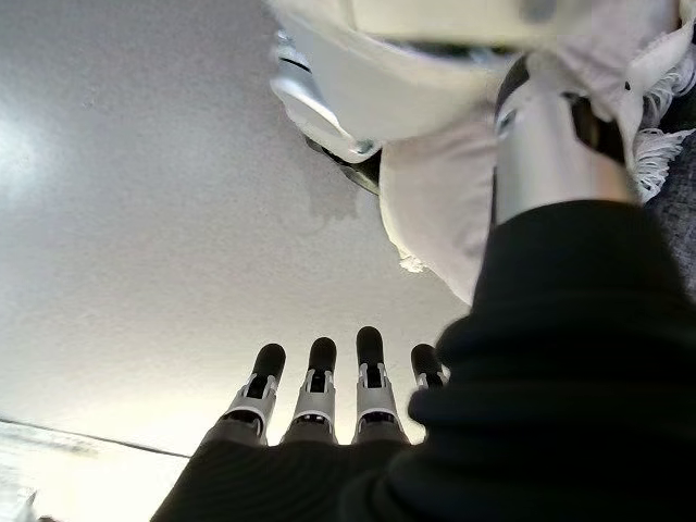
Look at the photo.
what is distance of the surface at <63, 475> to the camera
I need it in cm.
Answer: ~55.9 cm
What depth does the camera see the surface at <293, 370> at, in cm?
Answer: ~57.2 cm
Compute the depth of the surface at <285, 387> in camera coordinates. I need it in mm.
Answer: ~580 mm
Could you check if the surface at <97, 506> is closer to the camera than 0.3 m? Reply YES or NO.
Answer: NO
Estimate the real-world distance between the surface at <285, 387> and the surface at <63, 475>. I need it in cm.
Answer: ~39.6 cm
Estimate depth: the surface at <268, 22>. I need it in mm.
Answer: ~440 mm
